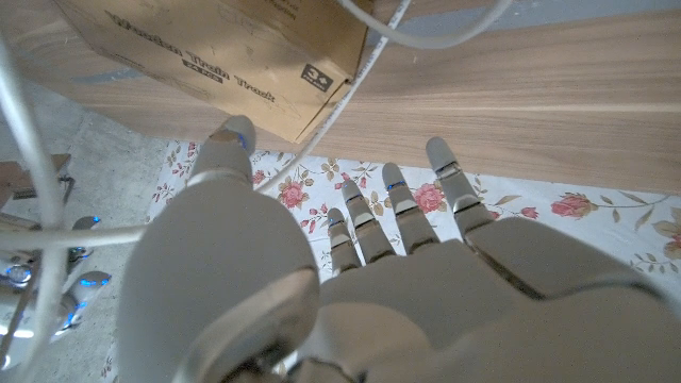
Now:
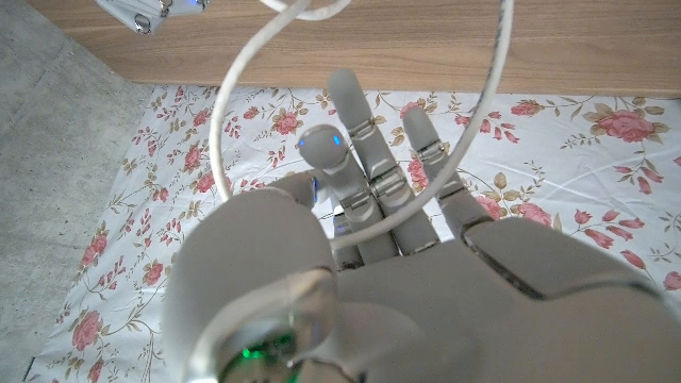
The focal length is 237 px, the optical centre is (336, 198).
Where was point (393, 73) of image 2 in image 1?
[403, 156]
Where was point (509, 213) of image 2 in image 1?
hidden
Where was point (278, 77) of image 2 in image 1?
[281, 146]
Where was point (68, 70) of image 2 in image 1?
[90, 140]
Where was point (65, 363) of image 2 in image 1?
out of view
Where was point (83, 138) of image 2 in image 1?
[110, 199]
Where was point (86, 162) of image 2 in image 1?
[116, 220]
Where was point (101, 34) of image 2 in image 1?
[112, 109]
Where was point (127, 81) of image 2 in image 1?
[144, 136]
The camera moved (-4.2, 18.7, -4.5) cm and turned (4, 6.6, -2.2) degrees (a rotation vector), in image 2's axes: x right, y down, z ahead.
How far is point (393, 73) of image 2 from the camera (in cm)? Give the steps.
Same point in image 1: (403, 156)
Lens distortion: small, but non-square pixels can throw off triangulation
Depth by eye ≈ 45.6 cm
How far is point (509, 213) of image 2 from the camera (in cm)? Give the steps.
Same point in image 1: hidden, so can't triangulate
Depth by eye ≈ 35.1 cm
